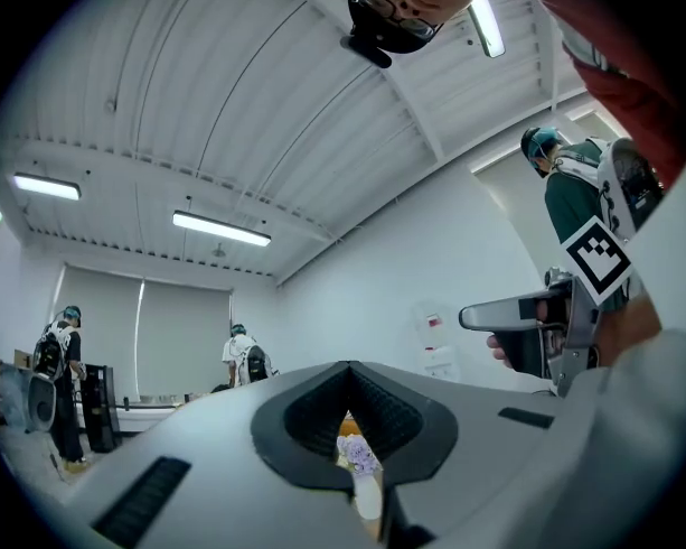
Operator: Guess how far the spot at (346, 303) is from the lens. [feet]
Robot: 8.1 feet
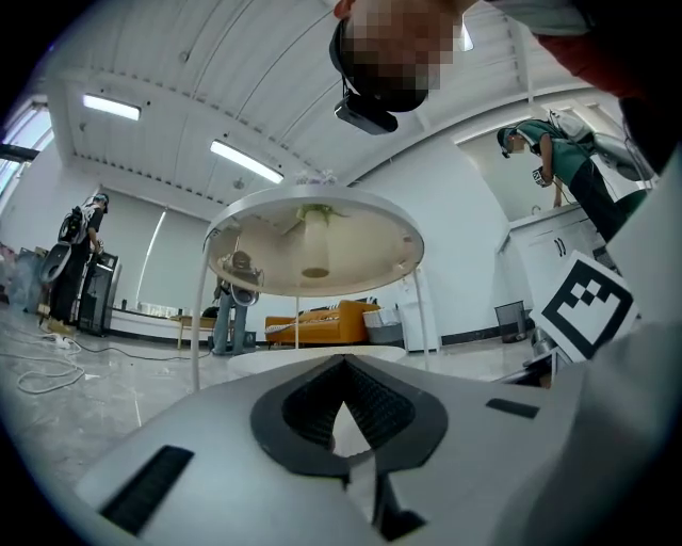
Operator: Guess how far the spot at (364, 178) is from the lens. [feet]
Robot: 8.2 feet
